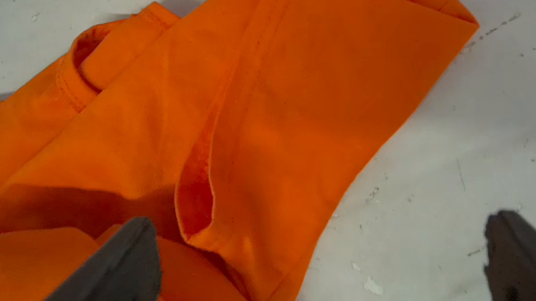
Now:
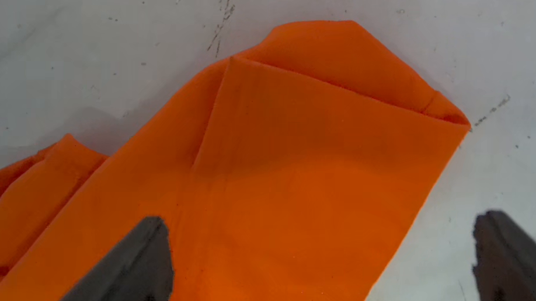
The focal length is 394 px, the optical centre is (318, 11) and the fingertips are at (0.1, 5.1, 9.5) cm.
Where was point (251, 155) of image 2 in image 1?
[292, 27]
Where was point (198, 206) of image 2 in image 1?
[247, 62]
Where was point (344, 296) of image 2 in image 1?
[357, 148]
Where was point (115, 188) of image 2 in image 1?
[186, 40]
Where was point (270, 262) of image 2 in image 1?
[299, 113]
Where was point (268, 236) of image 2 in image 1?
[299, 93]
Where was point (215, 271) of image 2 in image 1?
[256, 111]
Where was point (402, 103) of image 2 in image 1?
[421, 1]
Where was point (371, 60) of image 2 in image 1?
out of view
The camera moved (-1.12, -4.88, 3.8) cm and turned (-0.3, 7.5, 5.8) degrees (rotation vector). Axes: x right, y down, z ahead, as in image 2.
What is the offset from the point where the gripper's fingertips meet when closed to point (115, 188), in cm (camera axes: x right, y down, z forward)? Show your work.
In image 1: (186, 40)
Lens distortion: small
Without the rotation = (186, 40) rotated by (0.3, -7.5, -5.8) degrees = (130, 56)
Shift in y = 56 - 188 = -132 px
Pixels from centre = 56 - 11 = 45 px
Depth = (focal length * move down - pixels from centre * move ahead) / shift = (394 * (-4.88) - 45 * 3.8) / (-132) = (-1922.72 - 171) / (-132) = -2093.72 / (-132) = 15.9 cm
Right of the camera ≈ -8.3 cm
Down from the camera ≈ 6.6 cm
Offset = (right, down, depth) - fingertips = (-8.3, 6.6, 15.9) - (0.1, 5.1, 9.5) = (-8.4, 1.5, 6.4) cm
Would closing now pinch that exact spot? no
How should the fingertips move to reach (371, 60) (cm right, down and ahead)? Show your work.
In image 1: out of view, so can't triangulate
Depth by eye ≈ 18.1 cm
Right of the camera ≈ 2.4 cm
Down from the camera ≈ 2.1 cm
Offset = (right, down, depth) - fingertips = (2.4, 2.1, 18.1) - (0.1, 5.1, 9.5) = (2.3, -3.0, 8.6) cm
Would closing now pinch that exact spot? no
